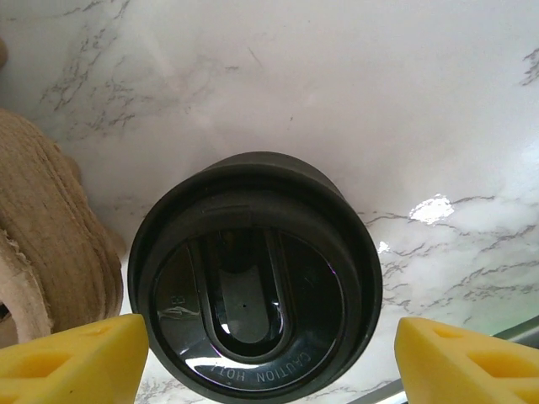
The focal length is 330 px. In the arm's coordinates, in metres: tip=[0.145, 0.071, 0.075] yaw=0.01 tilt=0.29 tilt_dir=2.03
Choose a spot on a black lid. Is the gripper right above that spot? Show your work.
Black lid: pixel (253, 278)
Going straight down, the gripper lands at: (275, 311)
Gap right in the picture: about -0.007 m
Gap up in the picture: about 0.011 m
Picture right, in the arm's axes = (cos(yaw), sin(yaw)) = (cos(0.01), sin(0.01)) = (1.000, 0.010)
Picture up, in the arm's axes = (-sin(yaw), cos(yaw)) = (-0.010, 1.000)
Move = gap right * picture right + gap up * picture up = -0.007 * (1.000, 0.010) + 0.011 * (-0.010, 1.000) = (-0.007, 0.011) m
Goal = tip + move = (0.145, 0.071) + (-0.007, 0.011) = (0.138, 0.082) m
Distance to move = sqrt((-0.007)^2 + 0.011^2) = 0.013 m
Lined up (within 0.02 m)? 0.013 < 0.02, so yes
